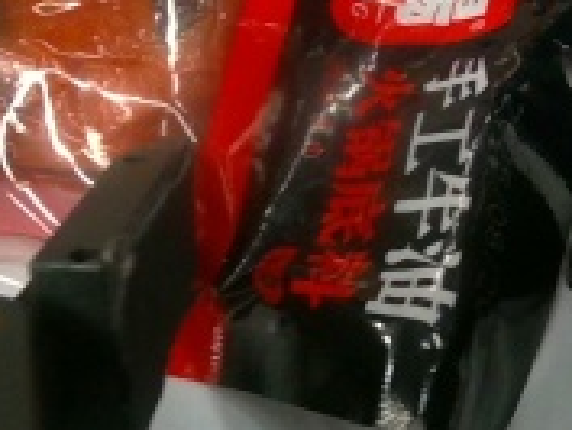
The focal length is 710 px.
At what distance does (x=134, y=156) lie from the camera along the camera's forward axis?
9.0 cm

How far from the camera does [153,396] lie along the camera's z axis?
0.258 feet

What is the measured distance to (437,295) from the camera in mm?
88

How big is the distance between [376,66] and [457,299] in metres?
0.04

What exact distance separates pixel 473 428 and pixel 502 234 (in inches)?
0.99

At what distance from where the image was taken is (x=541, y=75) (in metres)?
0.10

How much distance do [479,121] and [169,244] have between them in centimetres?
4.8

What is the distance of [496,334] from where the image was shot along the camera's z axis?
0.09 m

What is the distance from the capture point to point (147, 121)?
0.11 m

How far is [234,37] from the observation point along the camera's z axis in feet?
0.37

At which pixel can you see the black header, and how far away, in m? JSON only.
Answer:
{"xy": [408, 176], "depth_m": 0.098}

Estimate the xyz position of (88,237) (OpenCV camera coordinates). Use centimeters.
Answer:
(-2.0, 0.2, 7.1)

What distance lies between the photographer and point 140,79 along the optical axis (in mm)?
109

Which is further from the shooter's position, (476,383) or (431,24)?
(431,24)

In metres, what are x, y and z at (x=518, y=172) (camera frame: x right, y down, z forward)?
(0.032, -0.006, 0.097)

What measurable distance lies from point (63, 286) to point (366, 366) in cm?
4.0

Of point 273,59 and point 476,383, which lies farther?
point 273,59

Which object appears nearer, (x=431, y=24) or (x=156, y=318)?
(x=156, y=318)
